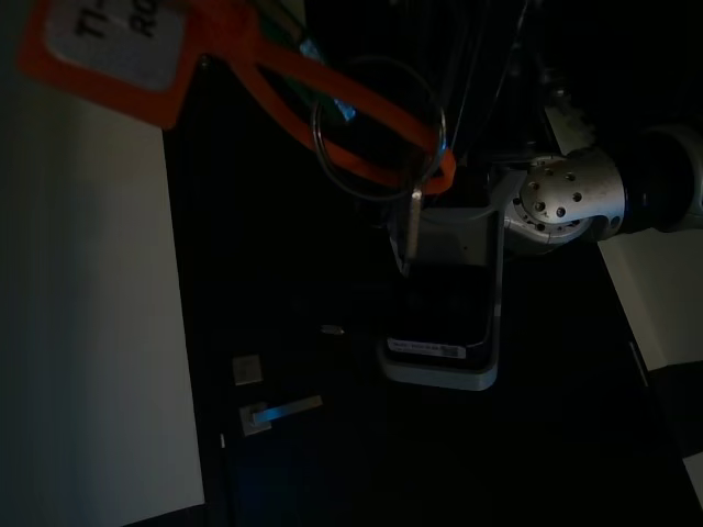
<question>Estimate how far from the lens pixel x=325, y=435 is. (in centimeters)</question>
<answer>84.4 centimeters</answer>
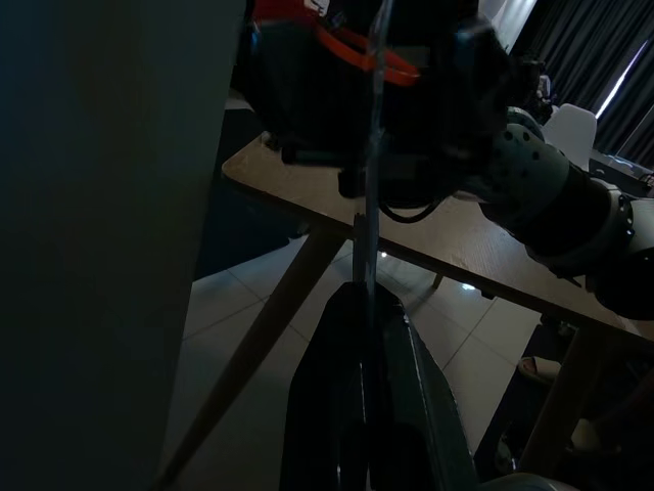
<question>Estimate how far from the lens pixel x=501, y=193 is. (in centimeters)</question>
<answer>25.0 centimeters</answer>
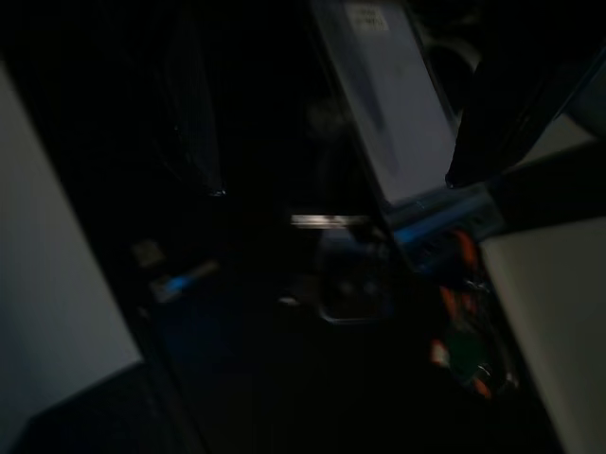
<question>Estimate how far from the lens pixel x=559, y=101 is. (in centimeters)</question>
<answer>7.0 centimeters</answer>
